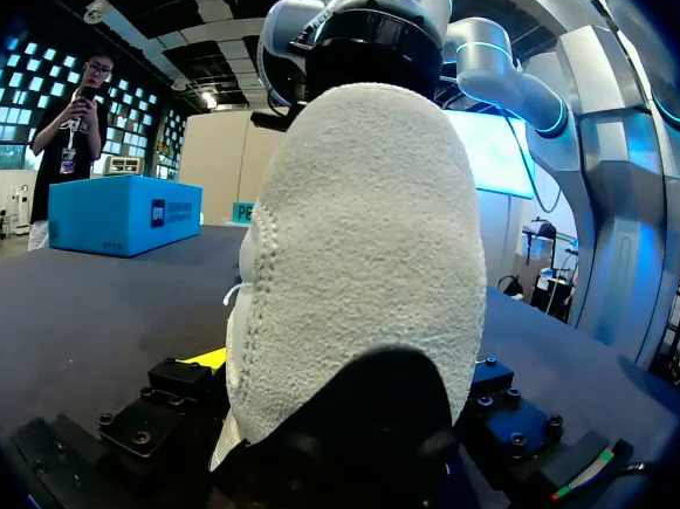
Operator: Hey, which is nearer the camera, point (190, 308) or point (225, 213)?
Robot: point (190, 308)
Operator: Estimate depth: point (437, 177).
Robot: around 0.2 feet
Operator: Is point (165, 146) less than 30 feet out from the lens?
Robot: yep
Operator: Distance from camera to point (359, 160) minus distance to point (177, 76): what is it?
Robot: around -12.3 feet
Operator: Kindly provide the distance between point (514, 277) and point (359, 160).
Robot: around 9.5 feet
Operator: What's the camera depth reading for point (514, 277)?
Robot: around 7.3 feet
